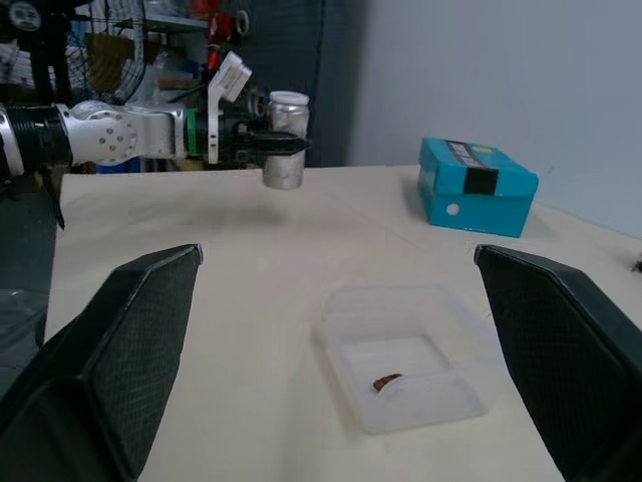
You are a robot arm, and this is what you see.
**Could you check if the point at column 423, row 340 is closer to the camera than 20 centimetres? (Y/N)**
N

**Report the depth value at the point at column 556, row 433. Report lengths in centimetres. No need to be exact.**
7 centimetres

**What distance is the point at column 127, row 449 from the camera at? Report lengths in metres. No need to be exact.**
0.06 metres

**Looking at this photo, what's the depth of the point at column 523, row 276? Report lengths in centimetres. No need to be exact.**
8 centimetres

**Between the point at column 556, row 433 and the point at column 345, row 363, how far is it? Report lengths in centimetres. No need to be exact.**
24 centimetres

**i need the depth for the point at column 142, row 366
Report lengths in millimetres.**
67 millimetres

